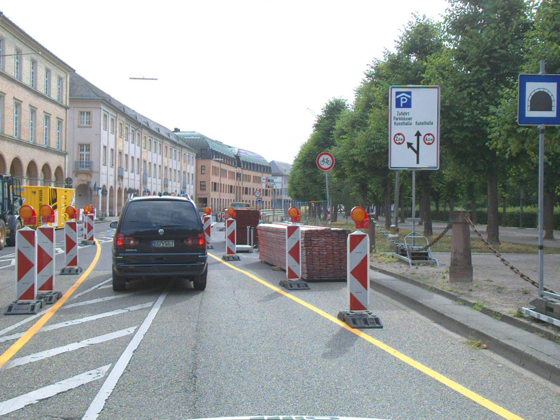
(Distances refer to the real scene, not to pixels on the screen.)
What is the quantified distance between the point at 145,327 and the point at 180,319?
2.34ft

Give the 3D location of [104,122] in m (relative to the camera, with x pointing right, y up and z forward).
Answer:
(-20.84, 9.90, 66.55)

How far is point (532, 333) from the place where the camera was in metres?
6.54

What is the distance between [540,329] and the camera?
657cm

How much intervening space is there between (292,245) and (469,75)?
1277 cm

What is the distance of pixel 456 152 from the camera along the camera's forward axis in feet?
70.5

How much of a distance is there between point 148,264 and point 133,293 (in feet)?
2.95

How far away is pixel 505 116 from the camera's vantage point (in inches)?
783

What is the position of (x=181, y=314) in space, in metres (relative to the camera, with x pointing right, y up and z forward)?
(-1.44, -1.45, 8.22)

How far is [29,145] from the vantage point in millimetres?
43909

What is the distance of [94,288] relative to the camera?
1080cm

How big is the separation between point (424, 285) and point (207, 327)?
4.49m

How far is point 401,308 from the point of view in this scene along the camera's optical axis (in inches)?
349

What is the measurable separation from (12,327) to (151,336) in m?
2.00

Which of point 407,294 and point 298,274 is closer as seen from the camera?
point 407,294

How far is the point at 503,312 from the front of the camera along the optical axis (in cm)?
740

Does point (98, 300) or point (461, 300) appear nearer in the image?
point (461, 300)

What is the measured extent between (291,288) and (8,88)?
3621 cm

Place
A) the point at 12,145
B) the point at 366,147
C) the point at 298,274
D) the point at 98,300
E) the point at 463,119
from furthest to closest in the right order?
1. the point at 12,145
2. the point at 366,147
3. the point at 463,119
4. the point at 298,274
5. the point at 98,300

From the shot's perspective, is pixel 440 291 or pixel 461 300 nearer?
pixel 461 300

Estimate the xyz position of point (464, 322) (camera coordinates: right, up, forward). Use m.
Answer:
(2.35, -1.36, 7.29)

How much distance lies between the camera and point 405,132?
14327 millimetres

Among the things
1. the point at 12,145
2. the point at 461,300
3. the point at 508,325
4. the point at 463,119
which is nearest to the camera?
the point at 508,325
